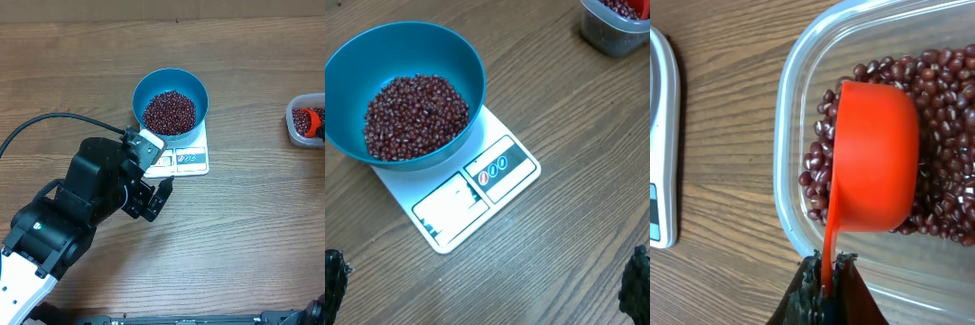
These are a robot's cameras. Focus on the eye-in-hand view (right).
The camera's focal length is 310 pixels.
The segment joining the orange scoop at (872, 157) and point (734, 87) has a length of 19 cm.
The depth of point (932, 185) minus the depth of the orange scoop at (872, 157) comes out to 4 cm.
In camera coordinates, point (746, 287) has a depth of 25 cm.
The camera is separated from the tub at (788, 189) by 14 cm.
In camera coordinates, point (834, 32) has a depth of 13 cm.
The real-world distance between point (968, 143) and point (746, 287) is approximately 20 cm.
